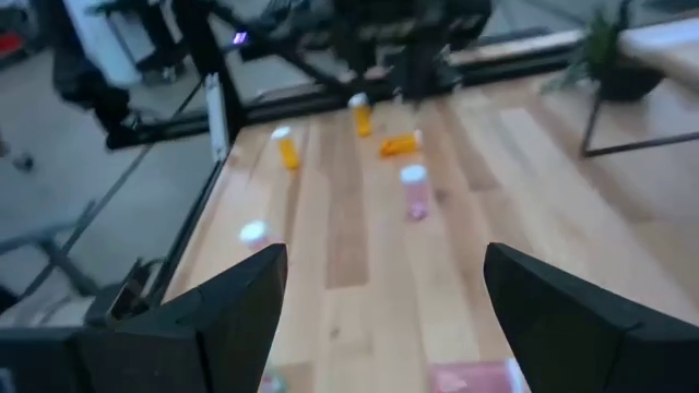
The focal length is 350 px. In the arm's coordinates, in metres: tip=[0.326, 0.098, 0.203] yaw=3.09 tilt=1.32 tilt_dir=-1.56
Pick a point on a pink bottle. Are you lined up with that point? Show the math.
Pink bottle: at (413, 174)
Spot straight below the gripper: below the image
Error right in the image ≈ 0.024 m
Error up in the image ≈ 0.246 m
Image right, in the arm's axes = (cos(yaw), sin(yaw)) = (cos(3.09), sin(3.09)) = (-0.999, 0.052)
Image up, in the arm's axes = (-sin(yaw), cos(yaw)) = (-0.052, -0.999)
Move = error right * image right + error up * image up = 0.024 * (-0.999, 0.052) + 0.246 * (-0.052, -0.999) = (-0.037, -0.245) m
Target = tip + move = (0.326, 0.098) + (-0.037, -0.245) = (0.289, -0.147) m
Distance to move = sqrt((-0.037)^2 + (-0.245)^2) = 0.248 m
Lined up (within 0.02 m)? 0.248 >= 0.02, so no
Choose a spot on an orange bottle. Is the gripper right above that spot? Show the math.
Orange bottle: at (404, 143)
Spot straight below the gripper: below the image
Error right in the image ≈ 0.026 m
Error up in the image ≈ 0.390 m
Image right, in the arm's axes = (cos(yaw), sin(yaw)) = (cos(3.09), sin(3.09)) = (-0.999, 0.052)
Image up, in the arm's axes = (-sin(yaw), cos(yaw)) = (-0.052, -0.999)
Move = error right * image right + error up * image up = 0.026 * (-0.999, 0.052) + 0.390 * (-0.052, -0.999) = (-0.046, -0.388) m
Target = tip + move = (0.326, 0.098) + (-0.046, -0.388) = (0.280, -0.290) m
Distance to move = sqrt((-0.046)^2 + (-0.388)^2) = 0.391 m
Lined up (within 0.02 m)? 0.391 >= 0.02, so no
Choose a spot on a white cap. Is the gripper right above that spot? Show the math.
White cap: at (253, 233)
Spot straight below the gripper: below the image
Error right in the image ≈ -0.142 m
Error up in the image ≈ 0.187 m
Image right, in the arm's axes = (cos(yaw), sin(yaw)) = (cos(3.09), sin(3.09)) = (-0.999, 0.052)
Image up, in the arm's axes = (-sin(yaw), cos(yaw)) = (-0.052, -0.999)
Move = error right * image right + error up * image up = -0.142 * (-0.999, 0.052) + 0.187 * (-0.052, -0.999) = (0.132, -0.194) m
Target = tip + move = (0.326, 0.098) + (0.132, -0.194) = (0.458, -0.096) m
Distance to move = sqrt(0.132^2 + (-0.194)^2) = 0.235 m
Lined up (within 0.02 m)? 0.235 >= 0.02, so no
